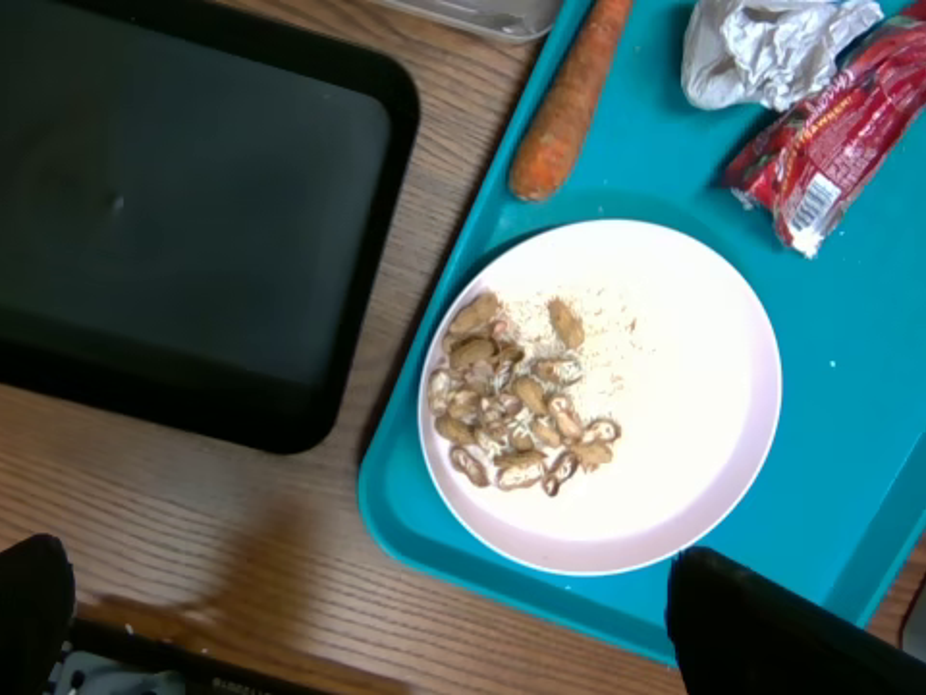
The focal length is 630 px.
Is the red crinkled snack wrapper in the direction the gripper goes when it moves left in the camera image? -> no
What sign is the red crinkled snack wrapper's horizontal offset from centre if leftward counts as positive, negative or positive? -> negative
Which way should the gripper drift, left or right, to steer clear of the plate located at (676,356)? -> left
